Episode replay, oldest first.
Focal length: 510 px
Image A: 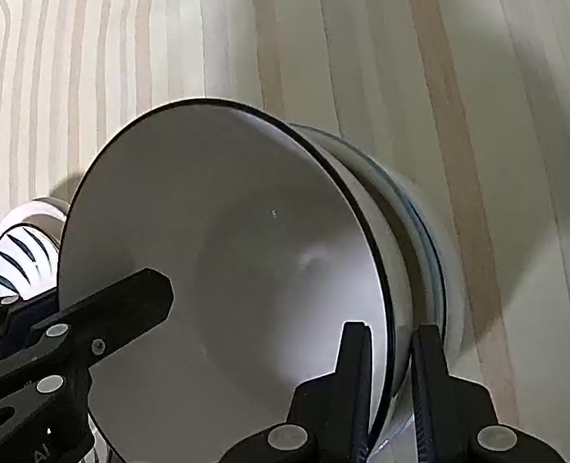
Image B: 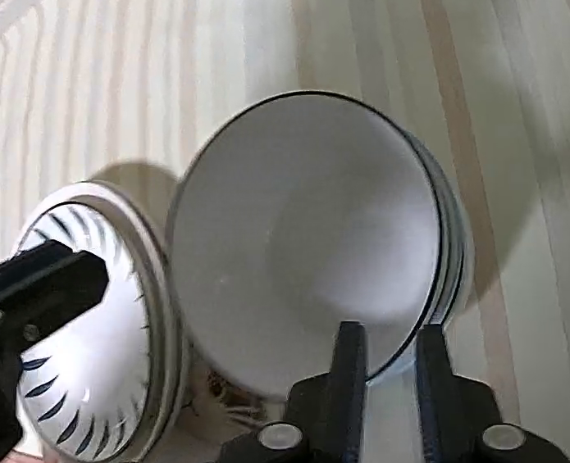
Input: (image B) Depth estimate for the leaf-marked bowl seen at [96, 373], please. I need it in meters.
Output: 0.327
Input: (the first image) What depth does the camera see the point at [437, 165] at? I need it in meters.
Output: 0.200
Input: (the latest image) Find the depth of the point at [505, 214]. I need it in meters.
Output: 0.231
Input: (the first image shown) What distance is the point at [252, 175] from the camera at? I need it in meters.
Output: 0.169
